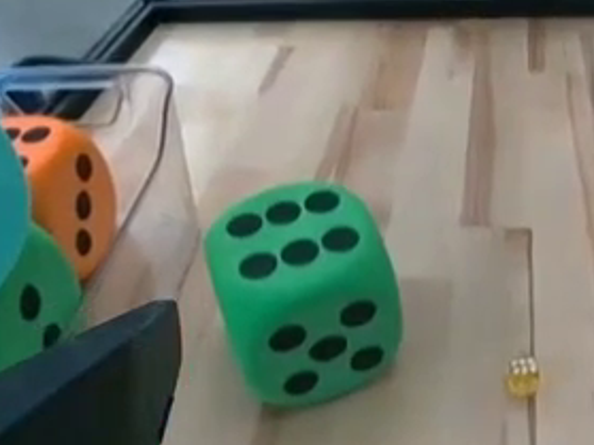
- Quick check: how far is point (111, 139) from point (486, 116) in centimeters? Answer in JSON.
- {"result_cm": 28.5}
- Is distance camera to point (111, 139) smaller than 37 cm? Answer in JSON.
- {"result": false}
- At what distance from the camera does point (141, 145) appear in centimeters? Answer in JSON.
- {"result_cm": 52.9}
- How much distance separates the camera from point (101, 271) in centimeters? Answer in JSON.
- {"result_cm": 43.8}
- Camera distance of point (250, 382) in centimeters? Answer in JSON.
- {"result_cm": 31.8}
